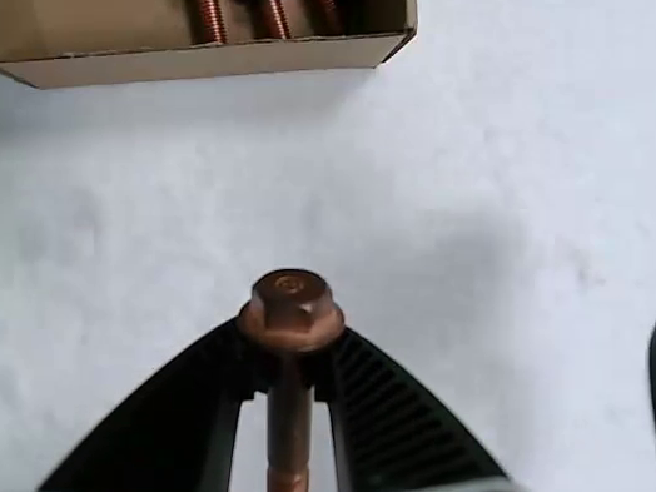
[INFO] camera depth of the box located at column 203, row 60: 22.7 cm.
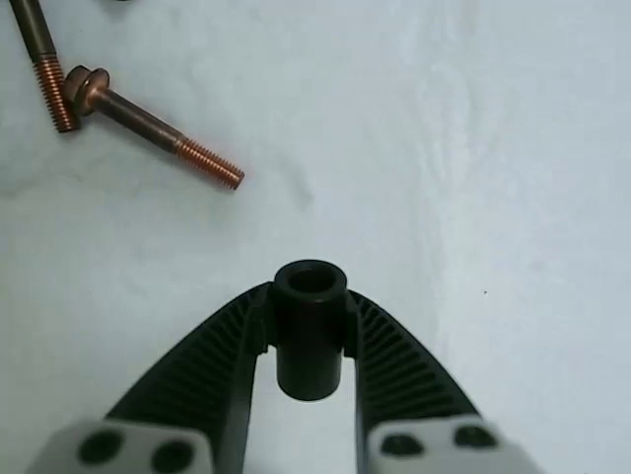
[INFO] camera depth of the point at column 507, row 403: 20.9 cm.
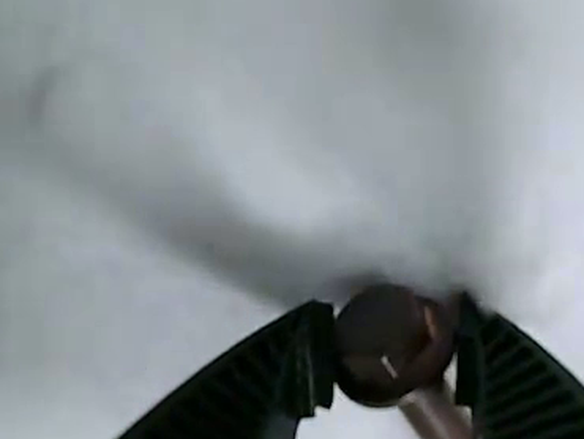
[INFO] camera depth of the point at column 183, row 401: 10.8 cm.
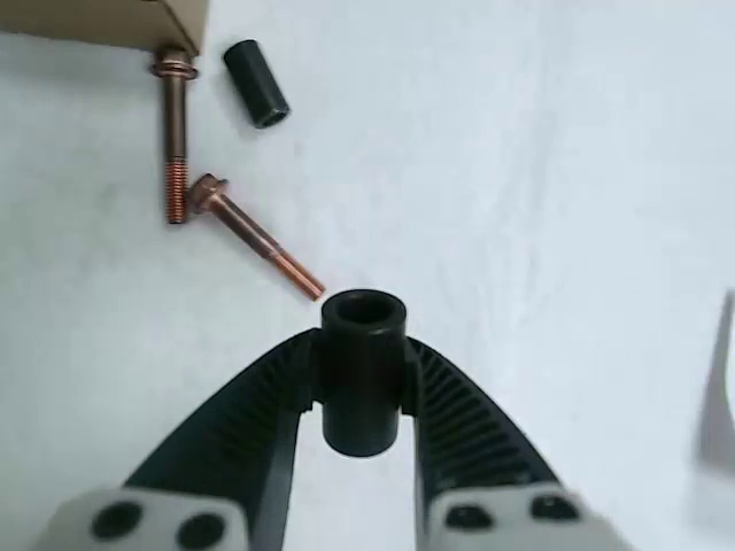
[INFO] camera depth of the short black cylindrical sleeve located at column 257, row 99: 22.3 cm.
